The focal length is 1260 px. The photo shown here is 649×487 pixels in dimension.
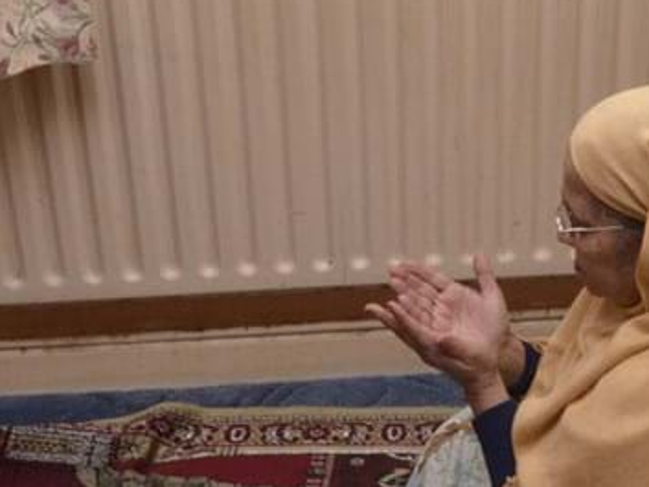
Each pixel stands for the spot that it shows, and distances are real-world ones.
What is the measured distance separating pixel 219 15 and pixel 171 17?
67mm

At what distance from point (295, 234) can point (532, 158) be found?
37cm

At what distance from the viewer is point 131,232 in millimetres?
1910

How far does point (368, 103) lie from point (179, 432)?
1.89ft

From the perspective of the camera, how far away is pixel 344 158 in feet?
6.18

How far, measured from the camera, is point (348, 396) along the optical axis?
6.72 feet

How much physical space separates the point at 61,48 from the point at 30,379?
2.07 ft

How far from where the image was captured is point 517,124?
74.1 inches

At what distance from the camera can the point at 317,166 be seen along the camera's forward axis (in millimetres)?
1883

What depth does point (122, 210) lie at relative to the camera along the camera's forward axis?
189 centimetres

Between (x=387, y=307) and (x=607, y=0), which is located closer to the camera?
(x=387, y=307)

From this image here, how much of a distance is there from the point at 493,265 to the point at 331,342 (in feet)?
0.98

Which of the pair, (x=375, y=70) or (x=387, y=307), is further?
(x=375, y=70)

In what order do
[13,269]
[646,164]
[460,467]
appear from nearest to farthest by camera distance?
[646,164]
[460,467]
[13,269]

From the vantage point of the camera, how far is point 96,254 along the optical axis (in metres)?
1.92

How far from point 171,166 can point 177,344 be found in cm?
34

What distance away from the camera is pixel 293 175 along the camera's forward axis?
1890 mm

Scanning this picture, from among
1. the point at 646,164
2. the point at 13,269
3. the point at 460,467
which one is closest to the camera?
the point at 646,164

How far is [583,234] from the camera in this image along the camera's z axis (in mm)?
1265

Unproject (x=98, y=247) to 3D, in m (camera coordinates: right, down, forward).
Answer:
(-0.35, 0.01, 1.92)

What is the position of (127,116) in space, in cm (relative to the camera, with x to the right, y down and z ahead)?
(-29, -18, 183)

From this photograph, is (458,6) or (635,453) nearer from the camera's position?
(635,453)

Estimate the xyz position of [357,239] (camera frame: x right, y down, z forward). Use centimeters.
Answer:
(5, -1, 195)
